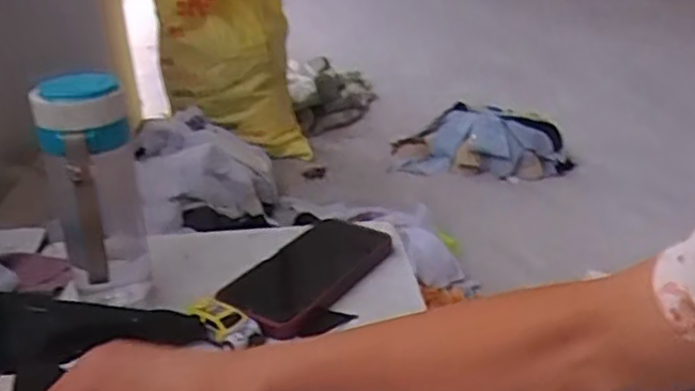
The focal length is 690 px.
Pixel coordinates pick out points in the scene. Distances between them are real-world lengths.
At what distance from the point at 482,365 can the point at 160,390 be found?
0.169m

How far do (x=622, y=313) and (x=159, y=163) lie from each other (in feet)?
3.796

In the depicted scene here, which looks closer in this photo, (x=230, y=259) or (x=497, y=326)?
(x=497, y=326)

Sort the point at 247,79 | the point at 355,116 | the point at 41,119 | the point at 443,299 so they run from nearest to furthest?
the point at 41,119
the point at 443,299
the point at 247,79
the point at 355,116

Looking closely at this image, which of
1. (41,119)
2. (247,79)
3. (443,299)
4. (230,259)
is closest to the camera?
(41,119)

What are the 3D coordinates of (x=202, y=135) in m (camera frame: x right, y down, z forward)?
(-0.326, -0.136, 1.553)

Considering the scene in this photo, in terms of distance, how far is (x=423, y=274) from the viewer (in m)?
1.291

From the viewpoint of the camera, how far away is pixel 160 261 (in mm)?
624

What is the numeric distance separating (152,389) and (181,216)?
99.6 cm

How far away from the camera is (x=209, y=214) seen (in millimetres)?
1340

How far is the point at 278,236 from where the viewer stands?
666mm

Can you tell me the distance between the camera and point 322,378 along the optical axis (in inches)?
14.60

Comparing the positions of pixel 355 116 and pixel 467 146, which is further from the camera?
pixel 355 116

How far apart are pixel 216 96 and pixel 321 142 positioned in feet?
1.228

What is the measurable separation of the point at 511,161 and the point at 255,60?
29.04 inches

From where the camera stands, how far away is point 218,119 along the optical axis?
183.5 cm

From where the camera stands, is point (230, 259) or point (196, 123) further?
point (196, 123)

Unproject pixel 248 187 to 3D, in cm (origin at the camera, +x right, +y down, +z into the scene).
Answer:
(-22.3, -1.8, 155.1)

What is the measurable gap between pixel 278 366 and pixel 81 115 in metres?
0.247

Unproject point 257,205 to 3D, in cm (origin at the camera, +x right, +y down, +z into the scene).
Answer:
(-20.5, 2.3, 156.3)

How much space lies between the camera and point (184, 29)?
6.135 ft

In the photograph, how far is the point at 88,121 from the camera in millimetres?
502

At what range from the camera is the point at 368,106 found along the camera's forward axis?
2330 mm
